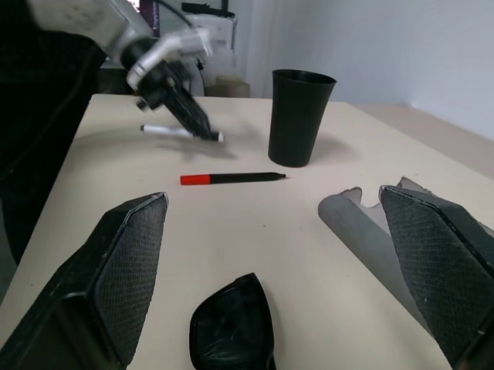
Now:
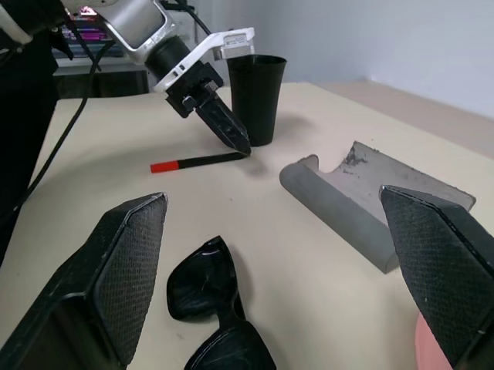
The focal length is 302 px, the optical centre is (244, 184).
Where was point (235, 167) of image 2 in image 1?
[270, 190]
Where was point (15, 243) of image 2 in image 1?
[32, 249]
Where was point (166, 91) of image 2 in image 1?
moved
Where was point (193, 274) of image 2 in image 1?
[222, 316]
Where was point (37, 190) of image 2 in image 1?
[63, 192]
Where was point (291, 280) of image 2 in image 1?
[329, 336]
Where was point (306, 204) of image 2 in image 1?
[347, 243]
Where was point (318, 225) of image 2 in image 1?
[359, 269]
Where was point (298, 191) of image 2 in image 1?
[339, 227]
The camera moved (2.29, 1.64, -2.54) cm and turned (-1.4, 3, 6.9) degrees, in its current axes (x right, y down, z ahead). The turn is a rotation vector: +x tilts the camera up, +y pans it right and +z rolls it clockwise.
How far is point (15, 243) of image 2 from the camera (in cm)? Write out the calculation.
Match in image 1: (32, 249)
Lens distortion: too large to triangulate
Depth by eye ≈ 26.6 cm
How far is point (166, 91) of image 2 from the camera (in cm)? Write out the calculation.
Match in image 1: it moved, so can't triangulate
Depth by eye ≈ 30.9 cm
